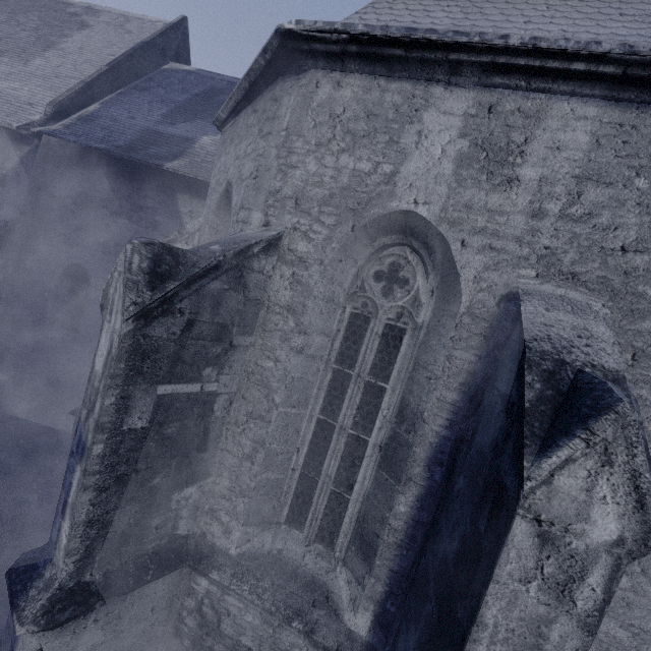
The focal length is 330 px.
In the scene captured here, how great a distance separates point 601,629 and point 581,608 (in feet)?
5.48

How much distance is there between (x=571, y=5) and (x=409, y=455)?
4.77 meters

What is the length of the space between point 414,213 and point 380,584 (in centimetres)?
347

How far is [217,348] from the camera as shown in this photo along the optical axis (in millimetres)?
3098

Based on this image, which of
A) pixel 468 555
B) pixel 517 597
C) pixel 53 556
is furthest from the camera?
pixel 53 556

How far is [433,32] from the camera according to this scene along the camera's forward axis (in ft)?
8.80

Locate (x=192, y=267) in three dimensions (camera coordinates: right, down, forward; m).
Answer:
(-1.14, -0.50, 2.79)

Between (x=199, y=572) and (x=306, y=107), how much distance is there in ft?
16.0

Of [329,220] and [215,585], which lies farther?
[215,585]

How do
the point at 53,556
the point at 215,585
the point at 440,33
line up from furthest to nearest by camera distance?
the point at 215,585 → the point at 53,556 → the point at 440,33

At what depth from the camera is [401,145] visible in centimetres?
296

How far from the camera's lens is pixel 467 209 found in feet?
9.23

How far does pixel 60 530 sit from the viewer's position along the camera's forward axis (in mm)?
2814

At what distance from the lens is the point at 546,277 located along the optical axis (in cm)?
265

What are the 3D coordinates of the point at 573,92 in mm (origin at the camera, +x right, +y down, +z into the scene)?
(1941, -1829, 2551)

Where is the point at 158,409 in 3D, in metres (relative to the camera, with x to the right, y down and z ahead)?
(-1.47, 0.74, 2.86)

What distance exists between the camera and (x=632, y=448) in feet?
4.96

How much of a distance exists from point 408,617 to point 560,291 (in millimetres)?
2982

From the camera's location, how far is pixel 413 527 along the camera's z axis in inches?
117

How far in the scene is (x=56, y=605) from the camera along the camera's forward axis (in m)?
2.64

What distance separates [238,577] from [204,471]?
114 cm

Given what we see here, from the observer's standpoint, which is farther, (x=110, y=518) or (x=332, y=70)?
(x=332, y=70)

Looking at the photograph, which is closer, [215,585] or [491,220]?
[491,220]
